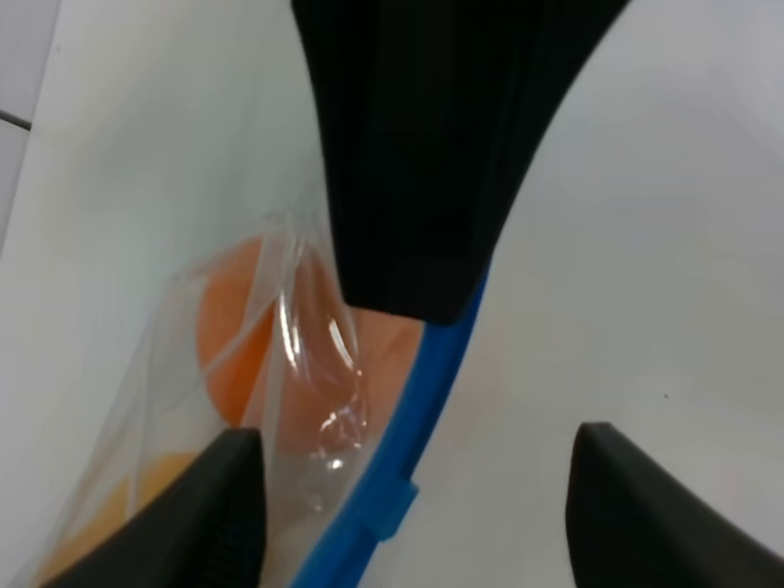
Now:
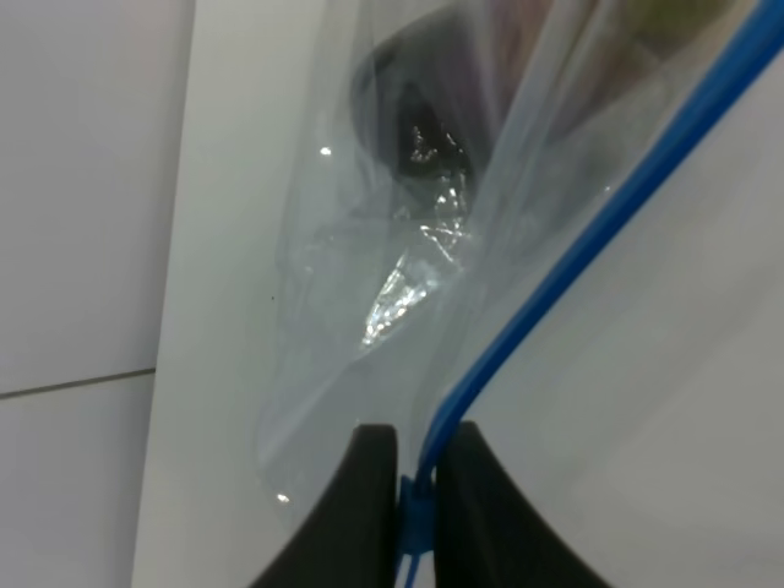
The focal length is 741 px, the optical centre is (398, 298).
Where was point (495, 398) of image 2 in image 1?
out of view
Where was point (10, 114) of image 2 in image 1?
out of view
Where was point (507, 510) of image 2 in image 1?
on the gripper
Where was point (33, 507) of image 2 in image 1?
out of view
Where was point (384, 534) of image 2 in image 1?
on the gripper
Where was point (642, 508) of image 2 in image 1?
out of view
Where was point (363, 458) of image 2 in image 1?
on the gripper
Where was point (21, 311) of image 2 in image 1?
out of view
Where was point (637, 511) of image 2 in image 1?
out of view
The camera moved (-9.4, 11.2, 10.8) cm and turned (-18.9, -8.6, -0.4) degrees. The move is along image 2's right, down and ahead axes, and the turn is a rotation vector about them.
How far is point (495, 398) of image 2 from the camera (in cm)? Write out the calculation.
In image 1: out of view, so can't triangulate
Depth by eye ≈ 21.2 cm
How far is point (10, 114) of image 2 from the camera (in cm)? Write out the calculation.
In image 1: out of view, so can't triangulate
Depth by eye ≈ 29.1 cm
